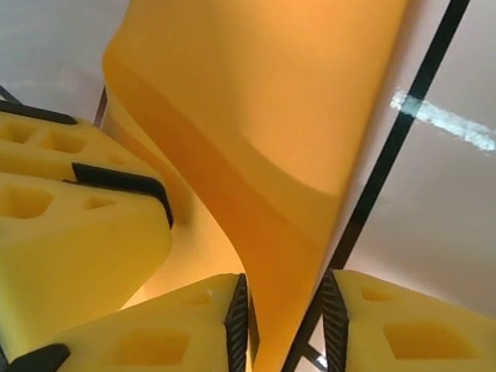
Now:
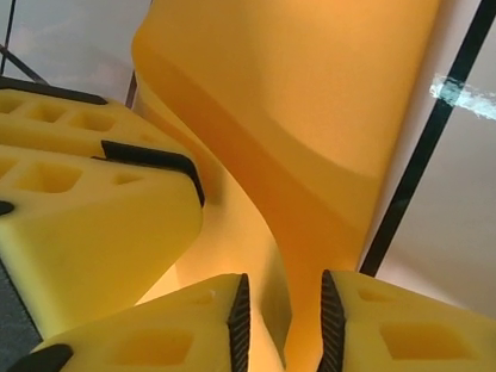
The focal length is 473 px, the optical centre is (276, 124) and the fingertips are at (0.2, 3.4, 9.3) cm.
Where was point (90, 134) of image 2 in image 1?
[60, 155]
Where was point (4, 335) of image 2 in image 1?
out of view
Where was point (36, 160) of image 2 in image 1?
[6, 183]
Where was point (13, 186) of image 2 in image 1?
out of view
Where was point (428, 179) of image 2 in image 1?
[388, 192]
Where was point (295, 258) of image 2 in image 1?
[260, 278]
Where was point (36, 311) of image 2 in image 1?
[3, 336]
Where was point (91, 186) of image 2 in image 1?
[62, 211]
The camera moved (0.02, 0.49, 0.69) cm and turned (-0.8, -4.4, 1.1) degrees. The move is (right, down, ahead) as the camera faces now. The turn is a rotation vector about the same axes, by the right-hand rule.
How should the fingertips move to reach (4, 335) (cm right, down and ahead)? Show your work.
In image 1: out of view, so can't triangulate
Depth ≈ 8.4 cm
Right of the camera = (x - centre x) * depth / focal length = (4 - 276) * 8.4 / 473 = -4.8 cm
Down from the camera = (y - centre y) * depth / focal length = (335 - 124) * 8.4 / 473 = 3.7 cm
Offset = (right, down, depth) - fingertips = (-4.8, 3.7, 8.4) - (0.2, 3.4, 9.3) = (-5.0, 0.3, -0.9) cm
Between the fingers? no
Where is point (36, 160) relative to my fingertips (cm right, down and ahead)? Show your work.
In image 1: (6, 183)
Lens distortion: small
Without the rotation = (6, 183) rotated by (0.8, 4.4, -1.1) degrees = (54, 179)
Parallax in y = 179 - 160 = 19 px
Pixels from centre = 179 - 124 = 55 px
Depth = (focal length * move down - pixels from centre * move ahead) / parallax = (473 * 0.49 - 55 * 0.69) / 19 = (231.77 - 37.95) / 19 = 193.82 / 19 = 10.2 cm
Right of the camera = (x - centre x) * depth / focal length = (36 - 276) * 10.2 / 473 = -5.2 cm
Down from the camera = (y - centre y) * depth / focal length = (160 - 124) * 10.2 / 473 = 0.8 cm
Offset = (right, down, depth) - fingertips = (-5.2, 0.8, 10.2) - (0.2, 3.4, 9.3) = (-5.4, -2.6, 0.9) cm
Between the fingers? no
